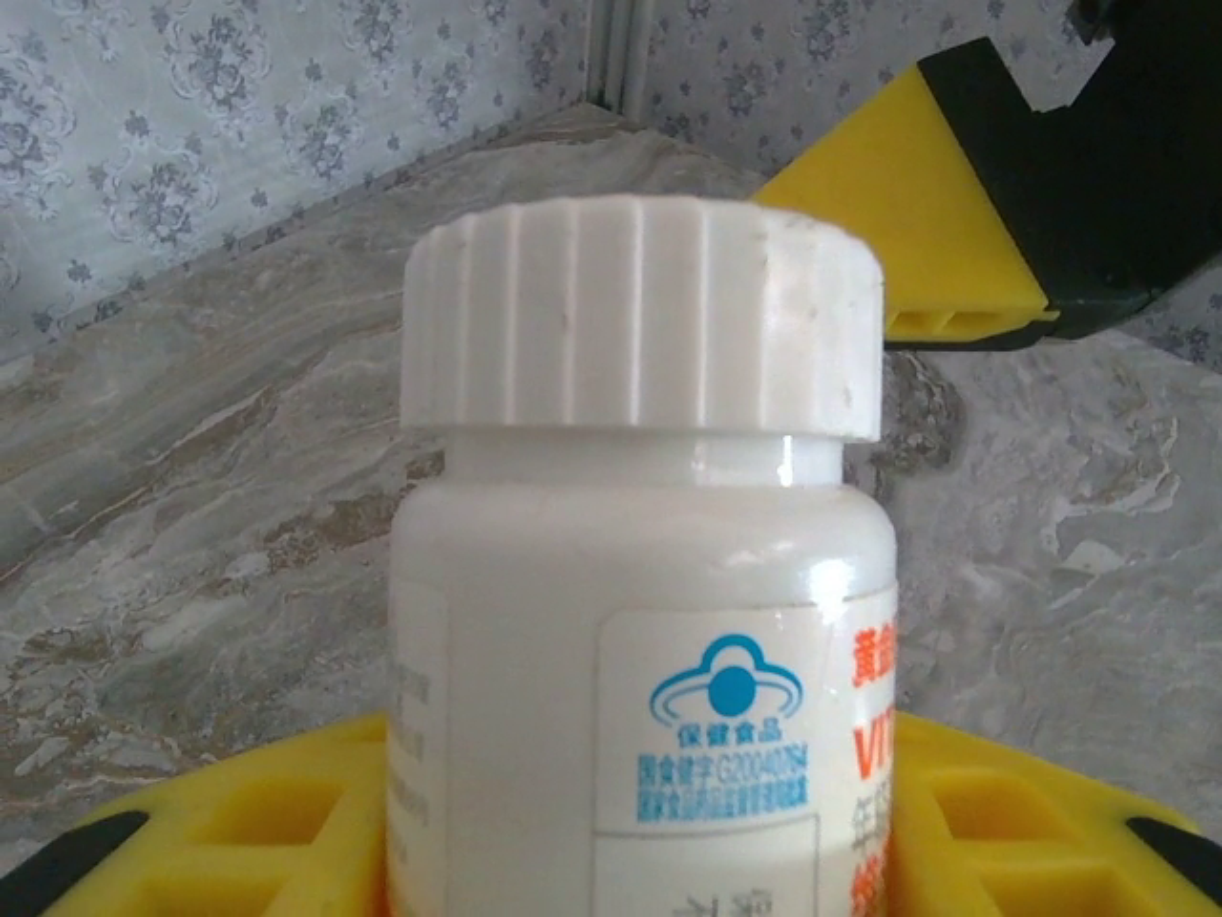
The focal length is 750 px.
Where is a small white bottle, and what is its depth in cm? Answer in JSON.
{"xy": [642, 574], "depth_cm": 4.8}
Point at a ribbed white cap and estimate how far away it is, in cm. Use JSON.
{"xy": [652, 314], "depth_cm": 4.8}
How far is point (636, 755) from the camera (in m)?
0.048
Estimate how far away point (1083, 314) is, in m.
0.142
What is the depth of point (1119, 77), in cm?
13.3
